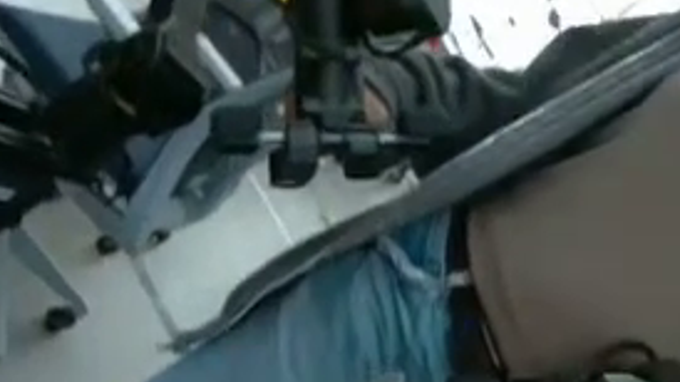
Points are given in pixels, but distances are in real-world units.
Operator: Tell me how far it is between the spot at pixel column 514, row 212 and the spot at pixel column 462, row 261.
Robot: About 6.6 cm
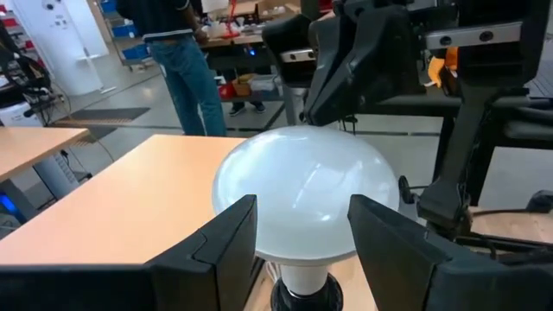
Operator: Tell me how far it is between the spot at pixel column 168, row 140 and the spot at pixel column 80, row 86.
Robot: About 368.9 cm
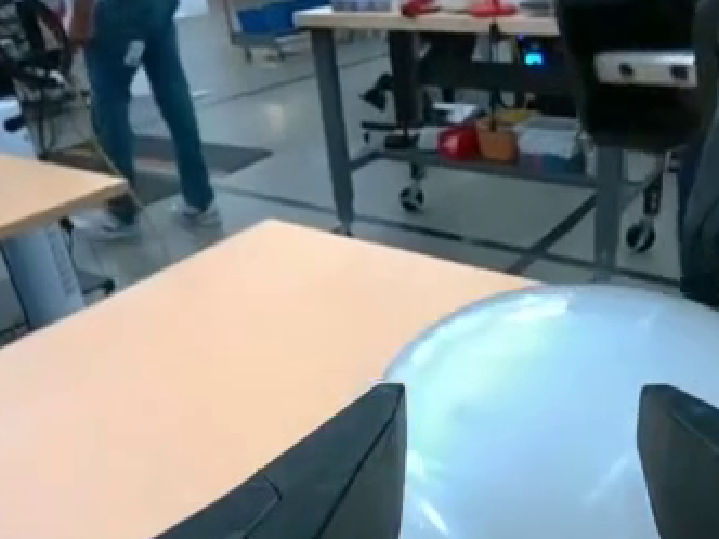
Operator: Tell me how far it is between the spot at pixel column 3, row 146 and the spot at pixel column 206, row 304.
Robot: About 110.0 cm
